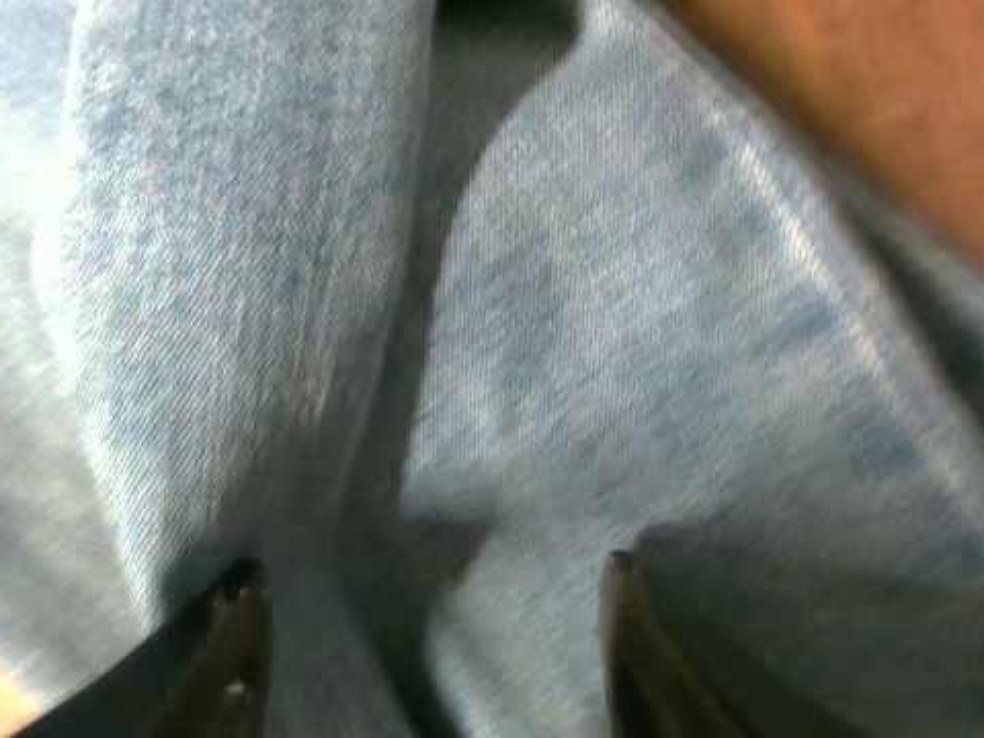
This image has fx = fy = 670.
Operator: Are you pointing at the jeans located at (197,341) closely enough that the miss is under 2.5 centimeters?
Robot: No
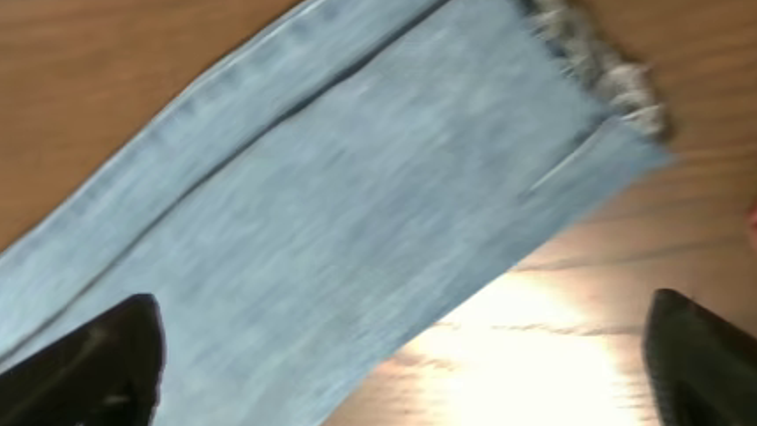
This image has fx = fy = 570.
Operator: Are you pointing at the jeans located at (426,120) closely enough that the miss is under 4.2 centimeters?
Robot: Yes
